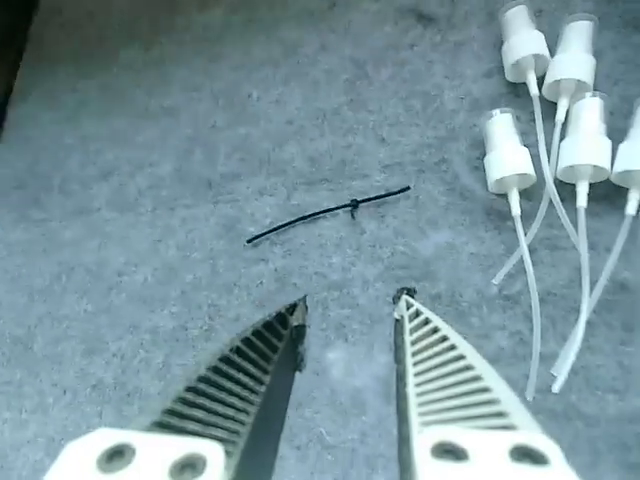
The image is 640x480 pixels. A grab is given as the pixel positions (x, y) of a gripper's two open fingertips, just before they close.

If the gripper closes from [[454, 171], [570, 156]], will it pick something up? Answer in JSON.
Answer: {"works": false, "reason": "blocked"}

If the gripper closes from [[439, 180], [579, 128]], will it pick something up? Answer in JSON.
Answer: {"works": false, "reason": "blocked"}

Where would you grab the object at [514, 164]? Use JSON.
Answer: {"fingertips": [[481, 97], [536, 223]]}

